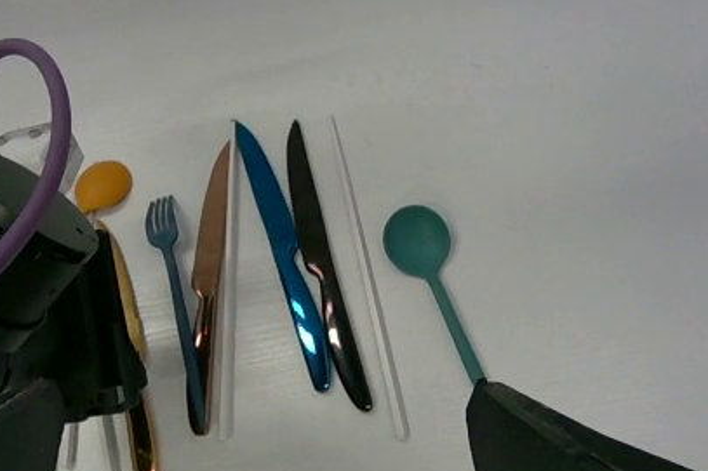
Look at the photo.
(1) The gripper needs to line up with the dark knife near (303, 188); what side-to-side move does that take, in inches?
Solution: Right 1.1 in.
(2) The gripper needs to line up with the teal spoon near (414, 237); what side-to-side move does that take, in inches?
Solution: Right 3.8 in.
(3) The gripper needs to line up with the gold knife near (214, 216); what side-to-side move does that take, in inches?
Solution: Left 1.4 in.
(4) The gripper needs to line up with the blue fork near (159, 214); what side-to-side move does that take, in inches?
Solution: Left 2.9 in.
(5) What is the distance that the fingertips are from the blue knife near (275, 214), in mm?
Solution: 339 mm.
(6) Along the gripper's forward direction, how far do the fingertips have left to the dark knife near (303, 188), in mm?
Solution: 291 mm.
